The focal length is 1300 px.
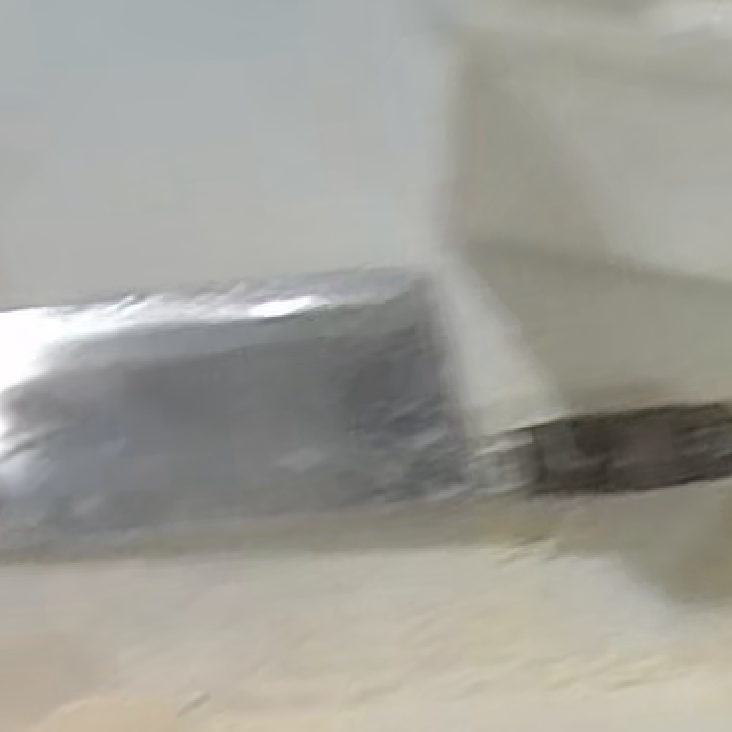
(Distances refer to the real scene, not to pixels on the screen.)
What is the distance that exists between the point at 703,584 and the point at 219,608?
18.1cm

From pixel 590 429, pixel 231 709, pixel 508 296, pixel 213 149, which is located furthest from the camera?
pixel 213 149

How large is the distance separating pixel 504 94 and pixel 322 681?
227 millimetres

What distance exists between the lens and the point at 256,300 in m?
0.541

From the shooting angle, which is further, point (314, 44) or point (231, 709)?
point (314, 44)

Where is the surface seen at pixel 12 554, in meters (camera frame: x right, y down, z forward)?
(-0.130, 0.069, 0.471)

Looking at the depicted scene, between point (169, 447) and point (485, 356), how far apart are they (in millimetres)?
133

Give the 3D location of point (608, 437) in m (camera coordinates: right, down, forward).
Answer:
(0.091, 0.027, 0.491)

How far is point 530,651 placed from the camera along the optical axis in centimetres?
47.1

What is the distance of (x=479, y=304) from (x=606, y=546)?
115 millimetres

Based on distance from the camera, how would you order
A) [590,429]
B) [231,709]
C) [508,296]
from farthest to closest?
[508,296] → [590,429] → [231,709]

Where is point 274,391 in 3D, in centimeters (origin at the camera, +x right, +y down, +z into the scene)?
(-3.6, 1.0, 51.1)

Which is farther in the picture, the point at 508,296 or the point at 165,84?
the point at 165,84

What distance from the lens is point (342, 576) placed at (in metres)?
0.480

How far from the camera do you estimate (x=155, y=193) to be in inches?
23.89

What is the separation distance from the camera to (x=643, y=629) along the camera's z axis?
478 millimetres

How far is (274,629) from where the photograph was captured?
18.28 inches

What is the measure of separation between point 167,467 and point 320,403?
0.212 ft

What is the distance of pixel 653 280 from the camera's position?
1.871 feet

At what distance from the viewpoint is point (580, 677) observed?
0.466m

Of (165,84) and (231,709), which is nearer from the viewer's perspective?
(231,709)

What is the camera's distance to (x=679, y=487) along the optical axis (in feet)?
1.630

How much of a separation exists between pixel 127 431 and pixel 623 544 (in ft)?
0.637
